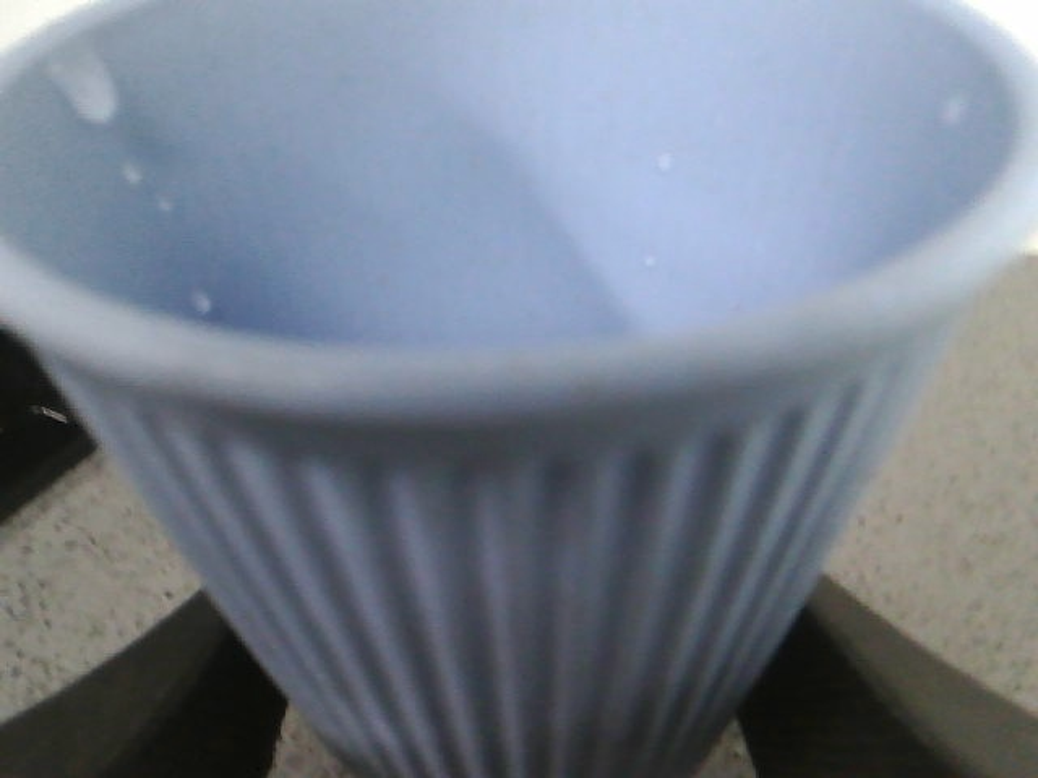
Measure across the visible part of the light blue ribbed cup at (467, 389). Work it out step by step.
Actual span ≈ 6.0 cm
Opposite edges: (65, 389), (915, 389)
Span in pixels = 915 - 65 = 850 px
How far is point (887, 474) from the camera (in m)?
0.241
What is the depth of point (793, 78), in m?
0.087
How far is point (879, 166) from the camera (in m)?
0.077
